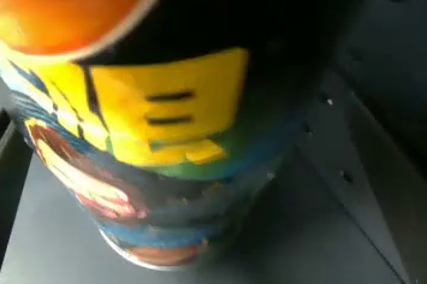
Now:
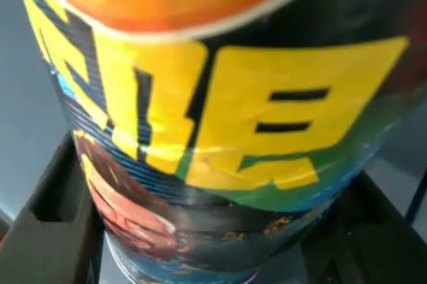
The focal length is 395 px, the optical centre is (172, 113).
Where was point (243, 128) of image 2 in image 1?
moved
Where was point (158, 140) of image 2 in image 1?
moved
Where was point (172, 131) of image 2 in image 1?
moved
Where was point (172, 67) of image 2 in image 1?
moved
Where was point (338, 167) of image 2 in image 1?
on the gripper
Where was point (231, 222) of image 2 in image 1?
on the gripper
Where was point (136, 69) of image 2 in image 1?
moved
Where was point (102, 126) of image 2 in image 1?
on the gripper
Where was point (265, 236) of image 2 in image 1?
on the gripper
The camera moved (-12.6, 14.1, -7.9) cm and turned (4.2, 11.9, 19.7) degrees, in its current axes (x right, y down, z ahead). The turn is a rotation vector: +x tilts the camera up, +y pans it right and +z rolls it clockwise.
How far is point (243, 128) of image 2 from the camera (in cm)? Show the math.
Same point in image 1: it moved, so can't triangulate
Depth by eye ≈ 4.8 cm
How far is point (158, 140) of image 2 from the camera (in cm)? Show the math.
Same point in image 1: it moved, so can't triangulate
Depth by eye ≈ 5.1 cm
